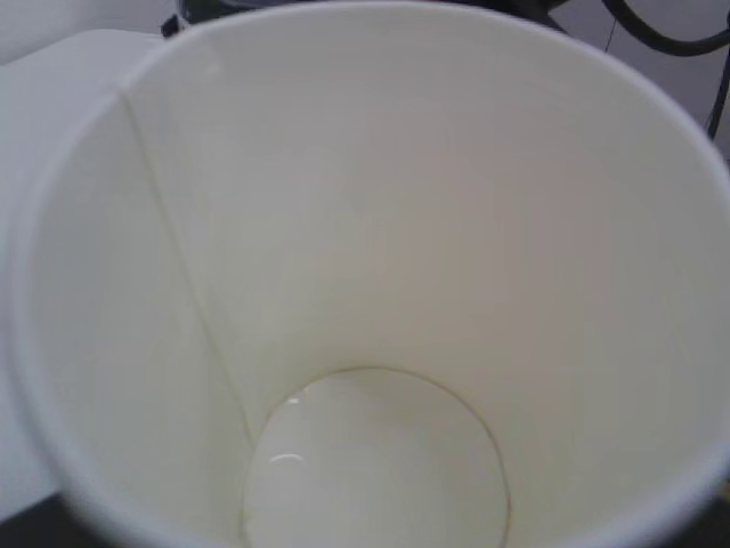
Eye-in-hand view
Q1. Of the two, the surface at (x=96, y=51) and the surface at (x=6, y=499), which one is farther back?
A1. surface at (x=96, y=51)

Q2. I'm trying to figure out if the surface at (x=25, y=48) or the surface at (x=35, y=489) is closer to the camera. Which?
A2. surface at (x=35, y=489)

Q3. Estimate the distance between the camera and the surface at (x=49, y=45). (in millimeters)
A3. 600

